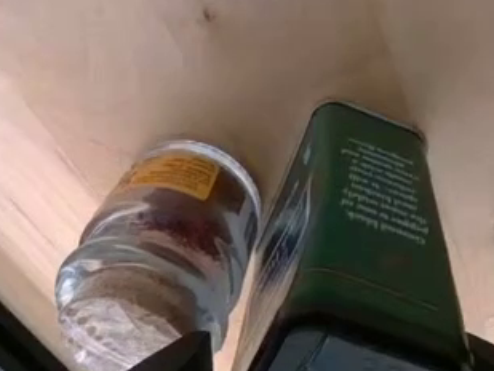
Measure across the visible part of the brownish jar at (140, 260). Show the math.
Physical span ≈ 3.8 cm
Edges: (80, 240), (239, 295)
Span in pixels = sqrt((239 - 80)^2 + (295 - 240)^2) = 168 px
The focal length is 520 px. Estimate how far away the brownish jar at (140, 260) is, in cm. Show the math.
Depth = focal length * physical span / span in pixels = 520 * 3.8 / 168 = 11.8 cm
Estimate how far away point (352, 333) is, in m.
0.070
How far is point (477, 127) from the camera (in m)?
0.131
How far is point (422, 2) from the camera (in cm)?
11.5
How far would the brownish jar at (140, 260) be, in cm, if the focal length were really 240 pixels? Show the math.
Depth = focal length * physical span / span in pixels = 240 * 3.8 / 168 = 5.4 cm
